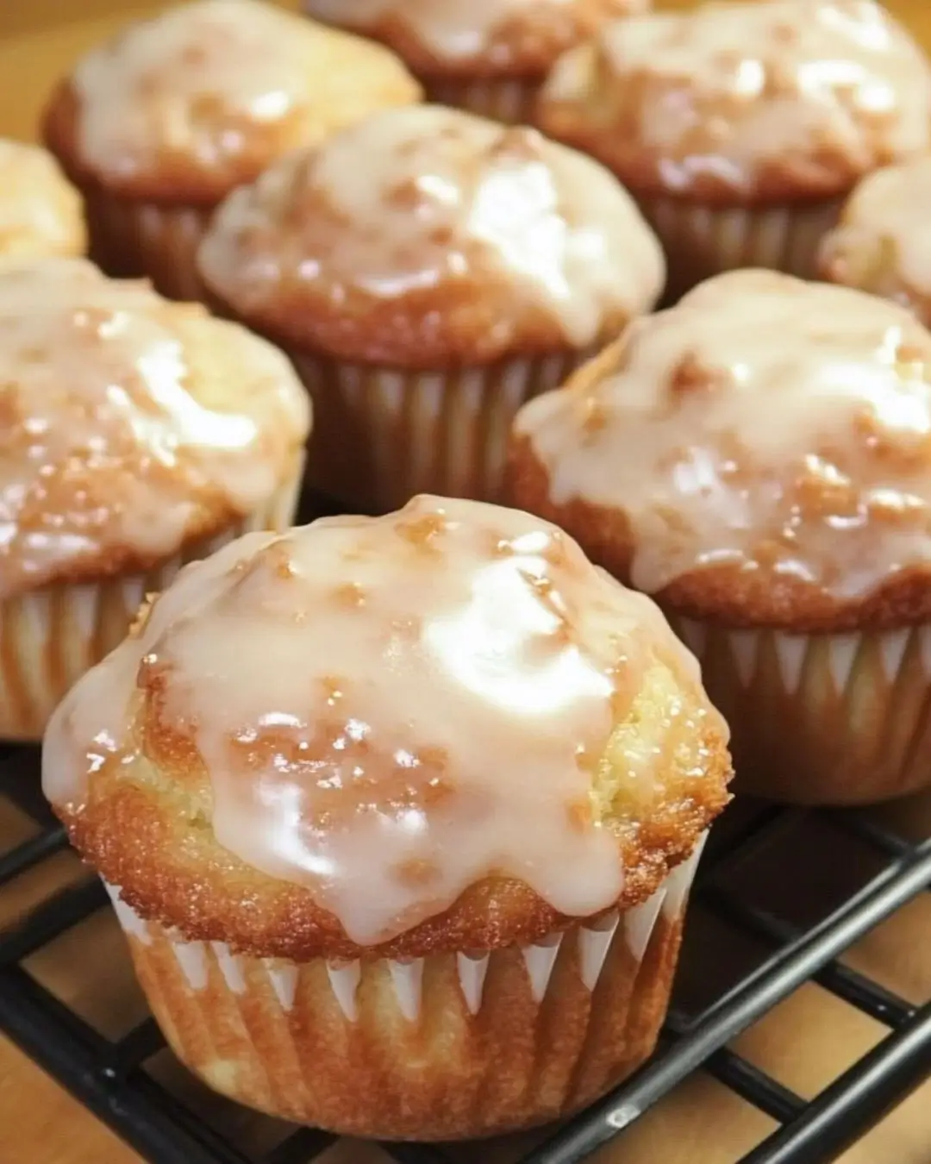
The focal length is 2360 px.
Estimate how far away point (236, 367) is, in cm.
32.2
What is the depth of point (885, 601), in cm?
28.1
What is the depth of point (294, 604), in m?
0.251
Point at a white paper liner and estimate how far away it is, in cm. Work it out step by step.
Location: (467, 964)
Endpoints: (132, 936), (677, 917)
Apparent size = √((677 − 132)² + (936 − 917)²) = 545 px
Real size ≈ 5.7 cm
Distance from the camera = focal length × real size / apparent size = 2360 × 5.7 / 545 = 24.7 cm
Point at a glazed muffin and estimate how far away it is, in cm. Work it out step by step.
Location: (397, 818)
Endpoints: (103, 665), (671, 963)
Apparent size = √((671 − 103)² + (963 − 665)²) = 641 px
Real size ≈ 6.7 cm
Distance from the camera = focal length × real size / apparent size = 2360 × 6.7 / 641 = 24.7 cm
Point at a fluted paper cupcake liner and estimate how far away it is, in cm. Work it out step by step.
Location: (421, 1022)
Endpoints: (165, 1031), (662, 1013)
Apparent size = √((662 − 165)² + (1031 − 1013)²) = 497 px
Real size ≈ 5.3 cm
Distance from the camera = focal length × real size / apparent size = 2360 × 5.3 / 497 = 25.2 cm
